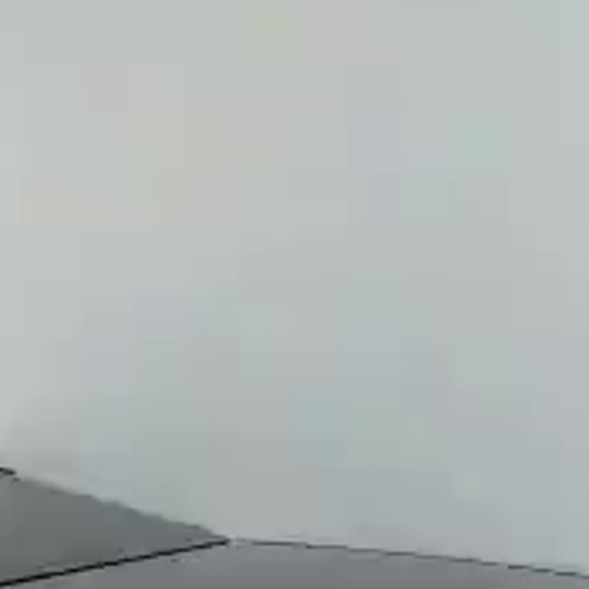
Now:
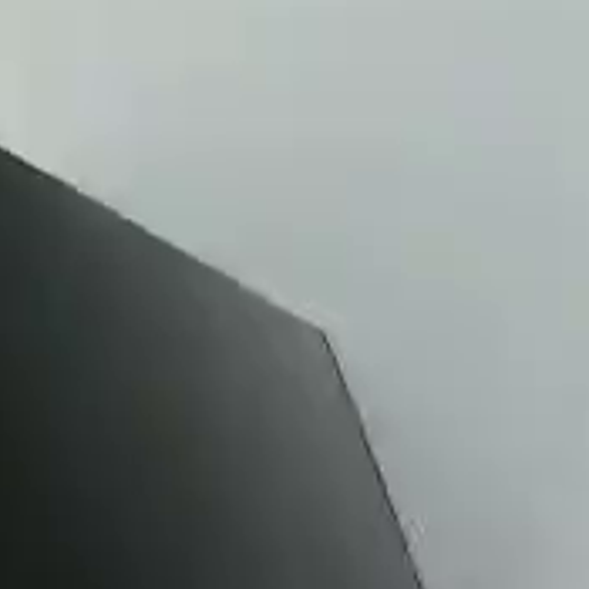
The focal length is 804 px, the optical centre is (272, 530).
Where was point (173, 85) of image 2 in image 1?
[85, 343]
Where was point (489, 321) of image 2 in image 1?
[409, 511]
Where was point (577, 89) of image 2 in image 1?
[443, 293]
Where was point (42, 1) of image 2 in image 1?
out of view
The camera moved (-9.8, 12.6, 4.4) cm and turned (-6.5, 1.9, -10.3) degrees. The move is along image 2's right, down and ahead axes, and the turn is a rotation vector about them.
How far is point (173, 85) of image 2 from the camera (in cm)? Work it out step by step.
Match in image 1: (85, 343)
Lens distortion: small
Corrected for the turn = (85, 343) rotated by (6.5, -1.9, 10.3) degrees = (96, 208)
Parallax in y = 208 - 85 = 123 px
Pixels from centre = 208 - 530 = -322 px
Depth = (focal length * move down - pixels from centre * move ahead) / parallax = (804 * 12.6 - (-322) * 4.4) / 123 = (10130.4 - (-1416.8)) / 123 = 11547.2 / 123 = 93.9 cm
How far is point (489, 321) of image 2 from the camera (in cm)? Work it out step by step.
Match in image 1: (409, 511)
Lens distortion: small
Corrected for the turn = (409, 511) rotated by (6.5, -1.9, 10.3) degrees = (392, 443)
Parallax in y = 443 - 321 = 122 px
Pixels from centre = 443 - 530 = -87 px
Depth = (focal length * move down - pixels from centre * move ahead) / parallax = (804 * 12.6 - (-87) * 4.4) / 122 = (10130.4 - (-382.8)) / 122 = 10513.2 / 122 = 86.2 cm
